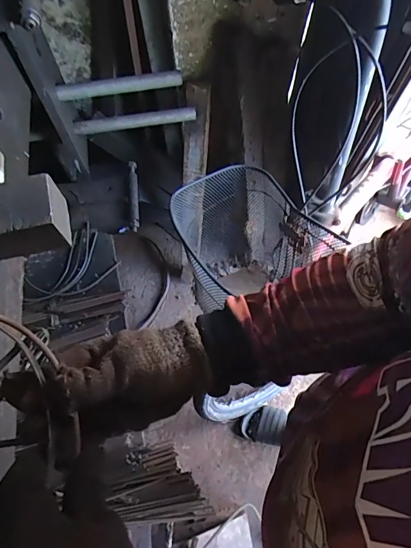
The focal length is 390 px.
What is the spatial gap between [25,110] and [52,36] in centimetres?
43.3

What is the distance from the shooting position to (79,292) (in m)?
0.922

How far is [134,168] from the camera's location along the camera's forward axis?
101.9cm

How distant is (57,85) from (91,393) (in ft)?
2.037

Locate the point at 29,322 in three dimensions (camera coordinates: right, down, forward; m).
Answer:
(-0.392, 0.108, 0.872)

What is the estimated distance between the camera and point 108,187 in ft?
3.356

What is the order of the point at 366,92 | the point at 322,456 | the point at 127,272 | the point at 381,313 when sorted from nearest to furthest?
the point at 322,456 → the point at 381,313 → the point at 366,92 → the point at 127,272

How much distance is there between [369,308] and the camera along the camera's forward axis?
0.323 metres

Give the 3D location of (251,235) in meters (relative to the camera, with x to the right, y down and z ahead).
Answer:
(0.145, -0.120, 1.224)

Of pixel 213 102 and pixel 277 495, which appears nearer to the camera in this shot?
pixel 277 495

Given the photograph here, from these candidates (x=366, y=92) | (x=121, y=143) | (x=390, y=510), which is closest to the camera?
(x=390, y=510)

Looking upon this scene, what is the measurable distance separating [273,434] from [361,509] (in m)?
1.001

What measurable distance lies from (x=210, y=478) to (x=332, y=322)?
0.999 m

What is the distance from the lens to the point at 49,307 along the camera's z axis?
0.890 meters

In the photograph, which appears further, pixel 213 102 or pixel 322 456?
pixel 213 102

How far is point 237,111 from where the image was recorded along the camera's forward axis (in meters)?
0.938

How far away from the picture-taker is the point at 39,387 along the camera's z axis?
30.0 centimetres

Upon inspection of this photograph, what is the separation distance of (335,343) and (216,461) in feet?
3.189

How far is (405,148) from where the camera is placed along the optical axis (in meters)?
1.103

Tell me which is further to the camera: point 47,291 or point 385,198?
point 385,198

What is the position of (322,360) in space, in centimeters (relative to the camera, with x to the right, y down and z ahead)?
(10.3, 7.6, 34.4)

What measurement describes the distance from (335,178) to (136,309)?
2.736 ft

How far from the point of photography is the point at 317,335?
33.5cm
